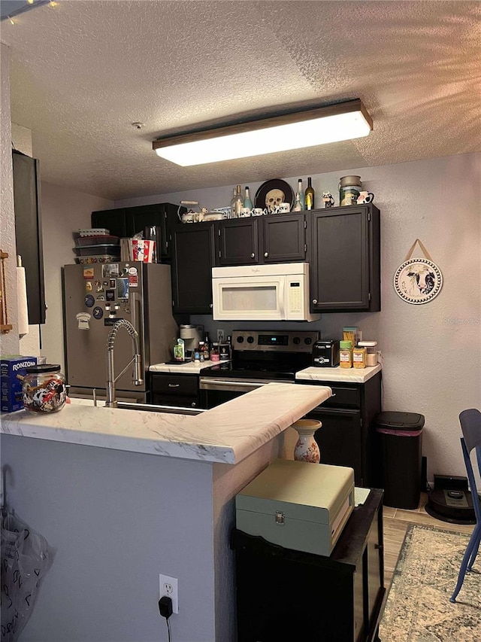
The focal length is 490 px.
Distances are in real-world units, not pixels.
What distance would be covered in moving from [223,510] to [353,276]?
102 inches

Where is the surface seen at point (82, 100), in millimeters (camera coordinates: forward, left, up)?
(2494, 802, 1117)

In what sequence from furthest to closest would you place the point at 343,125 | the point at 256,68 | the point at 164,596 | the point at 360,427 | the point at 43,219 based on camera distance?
the point at 43,219
the point at 360,427
the point at 343,125
the point at 256,68
the point at 164,596

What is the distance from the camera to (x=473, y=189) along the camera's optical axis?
365 centimetres

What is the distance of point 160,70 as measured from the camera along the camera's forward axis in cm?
221

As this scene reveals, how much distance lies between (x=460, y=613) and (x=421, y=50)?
2568 mm

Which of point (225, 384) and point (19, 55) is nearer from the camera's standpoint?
point (19, 55)

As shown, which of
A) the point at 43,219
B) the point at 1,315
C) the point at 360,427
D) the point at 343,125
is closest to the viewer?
the point at 1,315

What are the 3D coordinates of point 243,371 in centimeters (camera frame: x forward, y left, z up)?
(392, -3, -40)

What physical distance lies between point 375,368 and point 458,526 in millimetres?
1193

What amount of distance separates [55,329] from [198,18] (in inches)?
127

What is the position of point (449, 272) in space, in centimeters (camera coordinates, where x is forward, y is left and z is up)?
(377, -160, 37)

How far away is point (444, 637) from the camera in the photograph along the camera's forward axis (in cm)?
221

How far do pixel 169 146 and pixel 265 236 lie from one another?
48.2 inches

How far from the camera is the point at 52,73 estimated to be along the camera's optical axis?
219cm

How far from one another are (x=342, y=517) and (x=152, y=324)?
9.57ft

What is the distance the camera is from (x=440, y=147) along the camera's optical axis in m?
3.46

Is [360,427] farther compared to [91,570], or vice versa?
[360,427]

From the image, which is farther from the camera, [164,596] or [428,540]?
[428,540]

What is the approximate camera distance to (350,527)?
1570 millimetres

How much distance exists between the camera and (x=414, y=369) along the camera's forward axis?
12.8ft

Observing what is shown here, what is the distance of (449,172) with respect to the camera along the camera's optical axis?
3.71 meters

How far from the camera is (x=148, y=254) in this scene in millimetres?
4270
